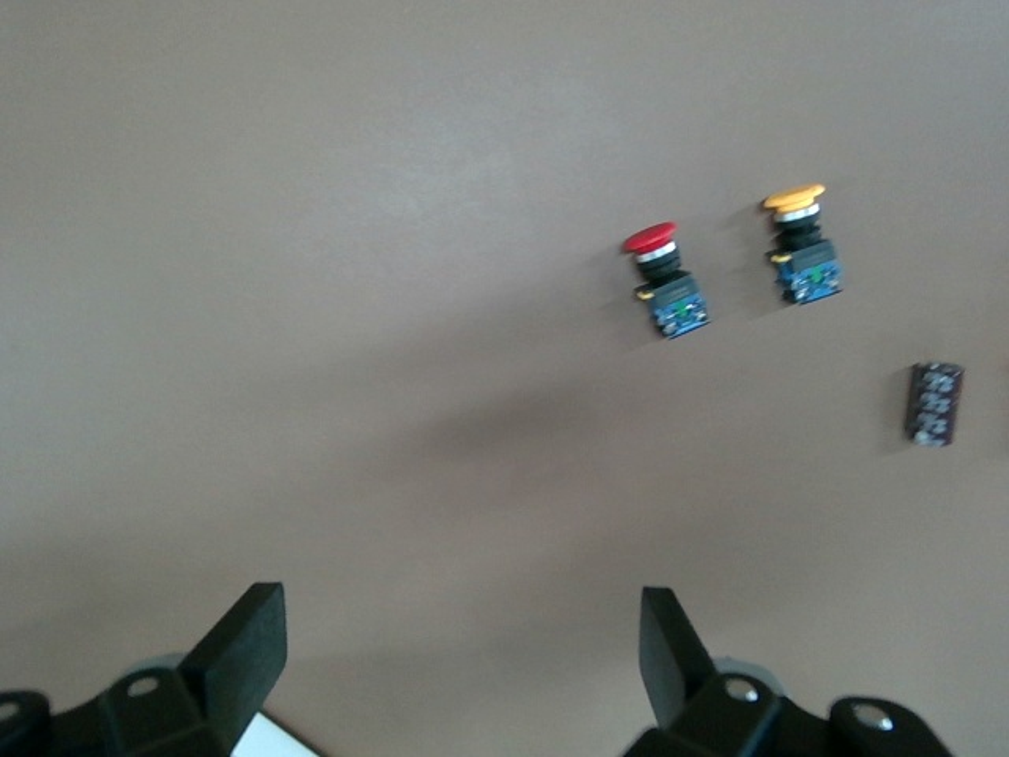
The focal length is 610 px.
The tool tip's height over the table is 31.1 centimetres.
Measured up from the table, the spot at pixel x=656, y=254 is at 2.7 centimetres.
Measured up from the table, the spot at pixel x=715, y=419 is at 0.0 centimetres.
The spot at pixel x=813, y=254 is 2.8 centimetres above the table.
